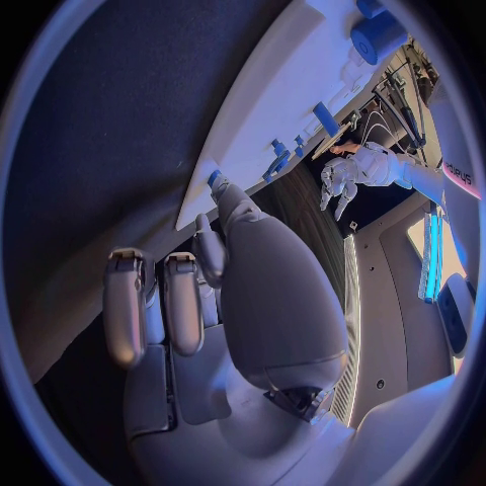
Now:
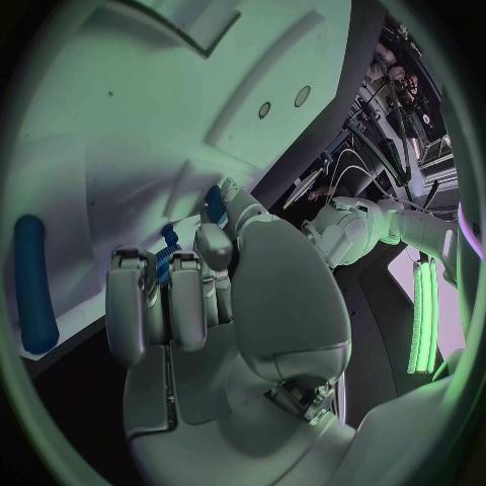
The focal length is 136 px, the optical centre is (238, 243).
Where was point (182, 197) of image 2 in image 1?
[312, 127]
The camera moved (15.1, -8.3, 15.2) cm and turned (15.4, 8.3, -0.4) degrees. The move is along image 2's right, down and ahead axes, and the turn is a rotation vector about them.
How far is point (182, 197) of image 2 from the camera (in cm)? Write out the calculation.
In image 1: (312, 127)
Lens distortion: too large to triangulate
Depth by eye ≈ 10.4 cm
